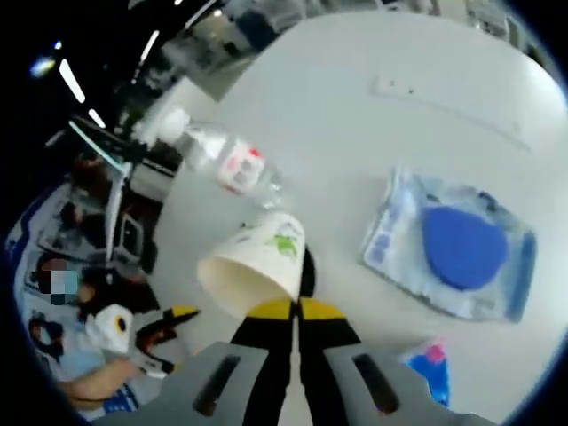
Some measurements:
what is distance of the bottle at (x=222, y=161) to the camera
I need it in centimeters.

15.8cm

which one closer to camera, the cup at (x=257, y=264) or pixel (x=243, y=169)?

the cup at (x=257, y=264)

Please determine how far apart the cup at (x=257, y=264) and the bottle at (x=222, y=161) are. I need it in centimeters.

10.6cm

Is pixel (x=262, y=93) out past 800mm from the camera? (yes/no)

no

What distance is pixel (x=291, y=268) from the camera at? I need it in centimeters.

11.5cm

